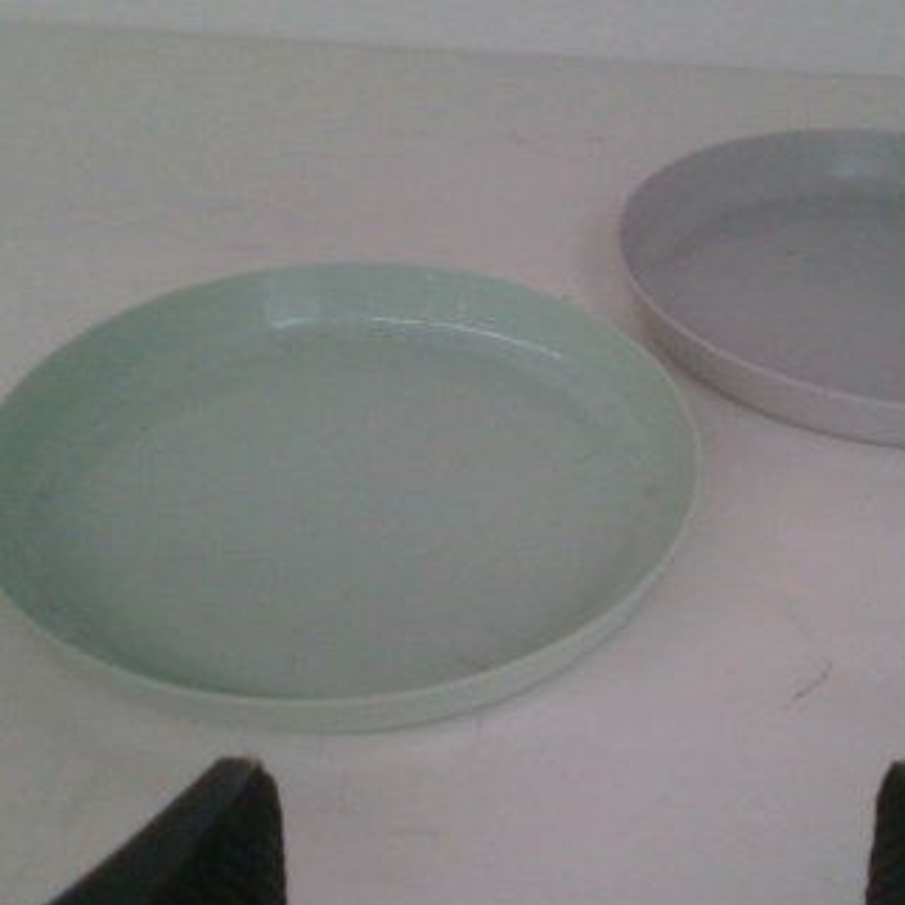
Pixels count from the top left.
The side of the gripper that the mint green bowl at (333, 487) is on is the left.
The remaining forward travel before the fingers are even with the mint green bowl is 23.0 centimetres.
